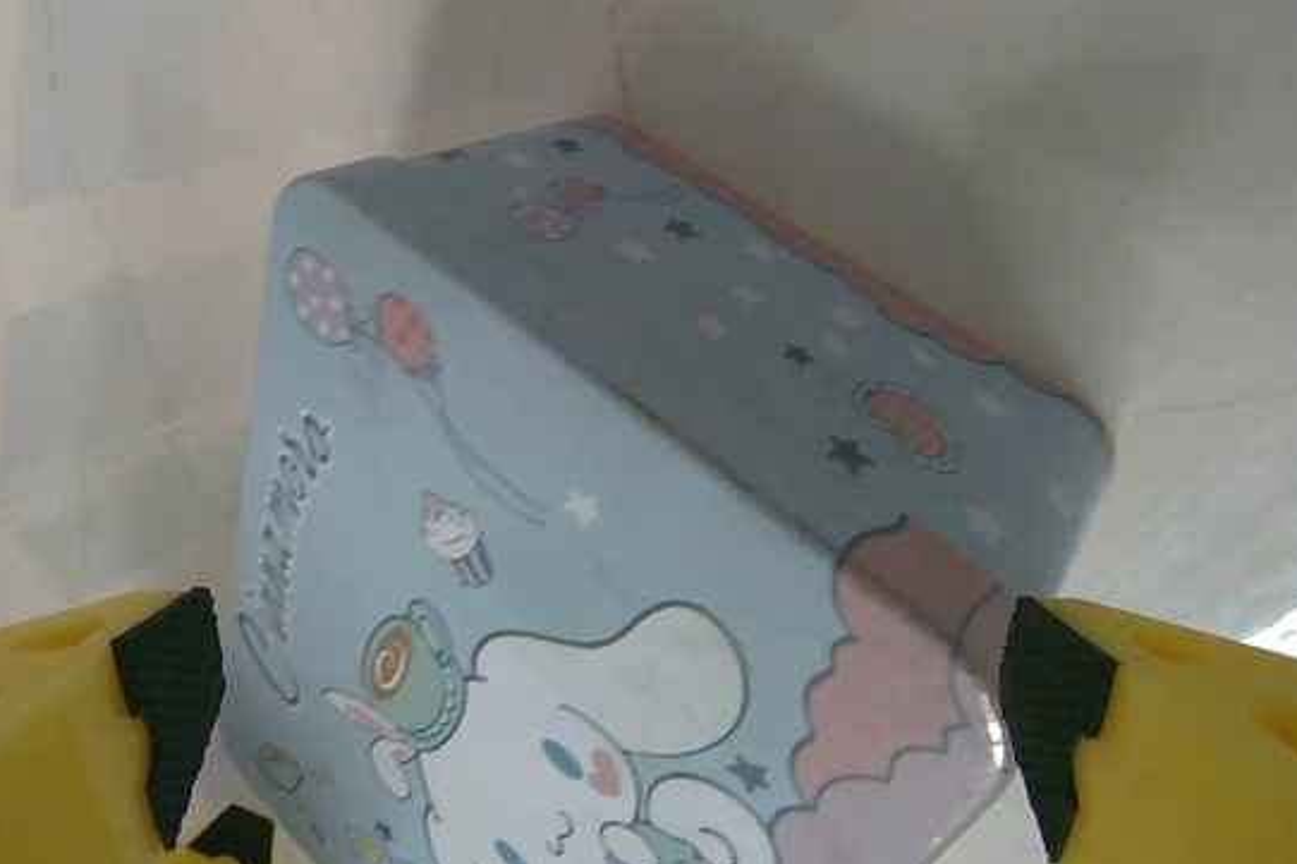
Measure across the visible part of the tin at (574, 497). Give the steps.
True size ≈ 15.1 cm
Edge pixels: (242, 497), (1097, 497)
Size in the image = 1097 - 242 = 855 px
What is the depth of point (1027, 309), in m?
0.158
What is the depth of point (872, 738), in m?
0.110
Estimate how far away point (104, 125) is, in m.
0.329
